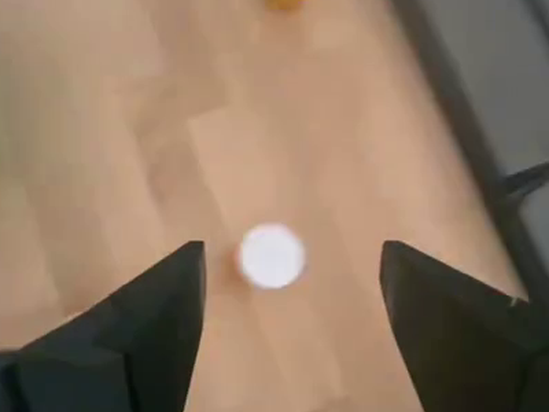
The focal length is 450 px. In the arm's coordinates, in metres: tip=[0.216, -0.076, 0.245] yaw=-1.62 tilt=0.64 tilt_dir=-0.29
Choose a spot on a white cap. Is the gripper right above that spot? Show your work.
White cap: pixel (272, 256)
Where the gripper would land: (198, 298)
Offset right in the image ≈ 0.045 m
Offset up in the image ≈ 0.027 m
Image right, in the arm's axes = (cos(yaw), sin(yaw)) = (cos(-1.62), sin(-1.62)) = (-0.049, -0.999)
Image up, in the arm's axes = (-sin(yaw), cos(yaw)) = (0.999, -0.049)
Move = offset right * image right + offset up * image up = 0.045 * (-0.049, -0.999) + 0.027 * (0.999, -0.049) = (0.025, -0.046) m
New position = tip + move = (0.216, -0.076) + (0.025, -0.046) = (0.241, -0.122) m
Distance to move = sqrt(0.025^2 + (-0.046)^2) = 0.052 m
Lined up (within 0.02 m)? 0.052 >= 0.02, so no
